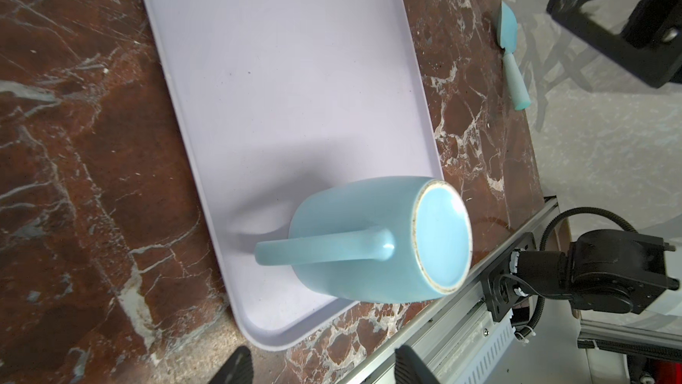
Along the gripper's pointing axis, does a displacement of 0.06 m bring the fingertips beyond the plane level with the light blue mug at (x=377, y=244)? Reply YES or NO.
YES
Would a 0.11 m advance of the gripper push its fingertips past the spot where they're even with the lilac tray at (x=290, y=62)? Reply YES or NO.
NO
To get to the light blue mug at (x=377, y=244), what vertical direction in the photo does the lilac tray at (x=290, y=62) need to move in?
down
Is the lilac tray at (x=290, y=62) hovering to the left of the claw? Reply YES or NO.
YES
